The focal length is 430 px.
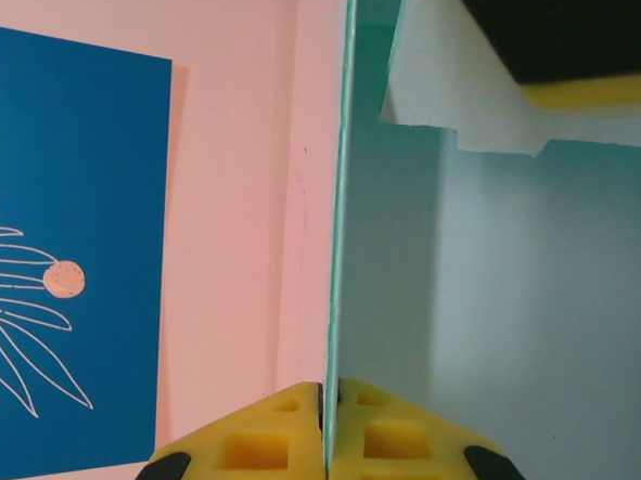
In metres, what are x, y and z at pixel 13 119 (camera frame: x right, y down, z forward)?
(-0.282, -0.111, 0.390)

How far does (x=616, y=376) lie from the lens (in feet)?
0.435

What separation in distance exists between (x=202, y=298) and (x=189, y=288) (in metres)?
0.017

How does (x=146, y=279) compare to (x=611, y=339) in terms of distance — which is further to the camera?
(x=146, y=279)

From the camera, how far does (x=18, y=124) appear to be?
1.285 feet

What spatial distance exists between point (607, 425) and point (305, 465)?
0.122 meters

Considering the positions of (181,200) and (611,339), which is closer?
(611,339)

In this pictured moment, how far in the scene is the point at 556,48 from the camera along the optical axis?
5.2cm

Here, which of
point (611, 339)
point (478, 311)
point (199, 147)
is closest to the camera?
point (611, 339)

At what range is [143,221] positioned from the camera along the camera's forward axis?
0.433 m

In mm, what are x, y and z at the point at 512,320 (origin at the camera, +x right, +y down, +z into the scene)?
(78, 33, 172)

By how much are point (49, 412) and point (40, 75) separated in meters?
0.321

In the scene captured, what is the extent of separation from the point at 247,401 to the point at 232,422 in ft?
1.430

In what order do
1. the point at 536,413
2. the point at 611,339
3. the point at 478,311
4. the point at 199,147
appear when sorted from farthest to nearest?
the point at 199,147 → the point at 478,311 → the point at 536,413 → the point at 611,339

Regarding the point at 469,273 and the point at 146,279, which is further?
the point at 146,279

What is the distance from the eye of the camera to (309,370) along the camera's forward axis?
38.0cm

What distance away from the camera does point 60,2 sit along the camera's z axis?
0.402 meters

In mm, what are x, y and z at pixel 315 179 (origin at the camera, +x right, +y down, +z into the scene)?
(-5, -56, 392)

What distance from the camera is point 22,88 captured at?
392 mm

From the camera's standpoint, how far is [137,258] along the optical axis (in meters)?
0.432

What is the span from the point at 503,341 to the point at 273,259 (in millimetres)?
333

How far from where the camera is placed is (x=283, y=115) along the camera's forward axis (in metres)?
0.481

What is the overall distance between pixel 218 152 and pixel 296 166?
0.289 feet
